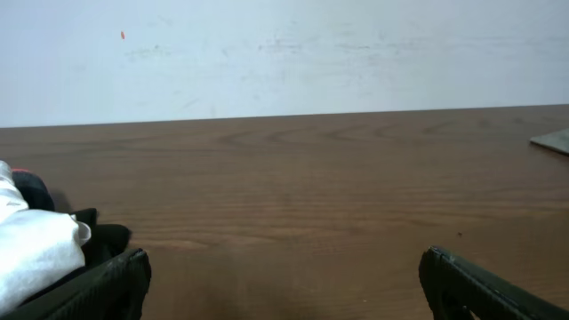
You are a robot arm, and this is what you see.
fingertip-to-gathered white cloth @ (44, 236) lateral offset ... 177 mm left.
